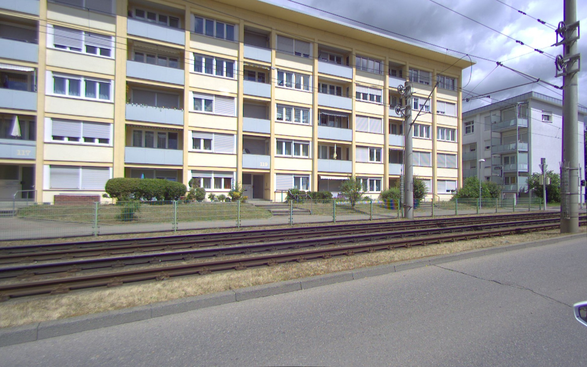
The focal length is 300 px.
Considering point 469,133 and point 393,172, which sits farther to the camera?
point 469,133

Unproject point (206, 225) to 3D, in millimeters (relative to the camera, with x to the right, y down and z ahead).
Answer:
(-3559, 1516, 12002)

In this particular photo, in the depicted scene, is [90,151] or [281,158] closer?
[90,151]

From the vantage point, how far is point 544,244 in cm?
810

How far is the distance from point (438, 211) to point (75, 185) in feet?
73.8

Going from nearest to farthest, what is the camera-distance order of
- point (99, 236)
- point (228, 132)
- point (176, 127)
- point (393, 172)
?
1. point (99, 236)
2. point (176, 127)
3. point (228, 132)
4. point (393, 172)

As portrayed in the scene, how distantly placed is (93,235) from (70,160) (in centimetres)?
1087

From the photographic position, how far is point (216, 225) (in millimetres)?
12169

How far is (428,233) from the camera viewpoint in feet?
37.5

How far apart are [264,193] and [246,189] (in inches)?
57.8

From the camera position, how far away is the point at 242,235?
9624 millimetres

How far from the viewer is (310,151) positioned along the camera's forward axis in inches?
973

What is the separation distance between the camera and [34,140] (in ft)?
55.5

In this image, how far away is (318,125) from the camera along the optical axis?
2480 cm

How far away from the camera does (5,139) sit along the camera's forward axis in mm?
16428

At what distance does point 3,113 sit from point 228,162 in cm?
1295

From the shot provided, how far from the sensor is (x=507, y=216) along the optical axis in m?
17.9

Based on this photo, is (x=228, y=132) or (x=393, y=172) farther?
(x=393, y=172)

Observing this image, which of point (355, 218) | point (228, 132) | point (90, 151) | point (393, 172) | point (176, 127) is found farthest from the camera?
point (393, 172)

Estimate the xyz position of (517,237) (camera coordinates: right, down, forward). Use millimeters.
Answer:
(6817, 1537, 9247)

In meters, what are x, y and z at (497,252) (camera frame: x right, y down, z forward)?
(4.70, 1.49, 7.02)

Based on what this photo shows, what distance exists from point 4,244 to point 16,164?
1333 centimetres

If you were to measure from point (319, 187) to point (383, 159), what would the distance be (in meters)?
8.82
